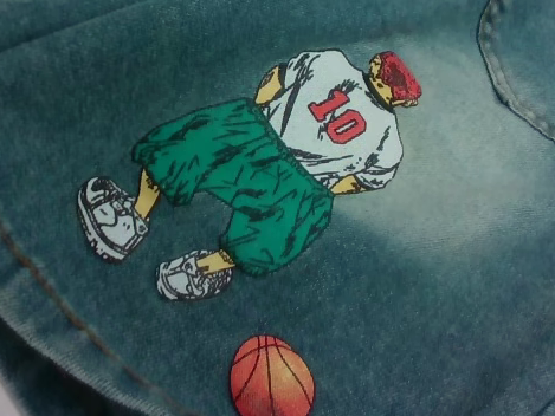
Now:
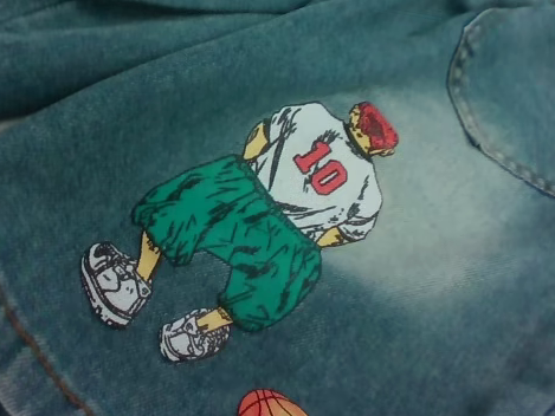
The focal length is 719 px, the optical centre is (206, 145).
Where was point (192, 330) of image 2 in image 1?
[191, 270]
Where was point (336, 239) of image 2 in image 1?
[352, 187]
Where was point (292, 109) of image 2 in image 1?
[311, 55]
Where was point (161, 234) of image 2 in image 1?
[161, 173]
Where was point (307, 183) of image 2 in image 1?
[321, 131]
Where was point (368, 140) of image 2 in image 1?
[390, 90]
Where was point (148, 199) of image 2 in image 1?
[150, 137]
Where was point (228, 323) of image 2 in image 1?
[231, 266]
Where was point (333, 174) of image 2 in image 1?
[350, 123]
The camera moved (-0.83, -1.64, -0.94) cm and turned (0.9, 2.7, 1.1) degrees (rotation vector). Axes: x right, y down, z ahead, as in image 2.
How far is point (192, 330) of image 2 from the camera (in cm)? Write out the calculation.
Same point in image 1: (191, 270)
Lens distortion: small
With the camera's turn undone = (191, 270) rotated by (-0.9, -2.7, -1.1) degrees = (159, 283)
Parallax in y = 283 - 330 = -47 px
Pixels from centre = 283 - 145 = 138 px
Depth = (focal length · move down - pixels from centre · move ahead) / parallax = (719 · (-1.64) - 138 · (-0.94)) / (-47) = (-1179.16 - (-129.72)) / (-47) = -1049.44 / (-47) = 22.3 cm
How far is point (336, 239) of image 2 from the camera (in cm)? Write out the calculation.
Same point in image 1: (352, 187)
Lens distortion: small
With the camera's turn undone = (352, 187) rotated by (-0.9, -2.7, -1.1) degrees = (318, 195)
Parallax in y = 195 - 239 = -44 px
Pixels from centre = 195 - 145 = 50 px
Depth = (focal length · move down - pixels from centre · move ahead) / parallax = (719 · (-1.64) - 50 · (-0.94)) / (-44) = (-1179.16 - (-47)) / (-44) = -1132.16 / (-44) = 25.7 cm
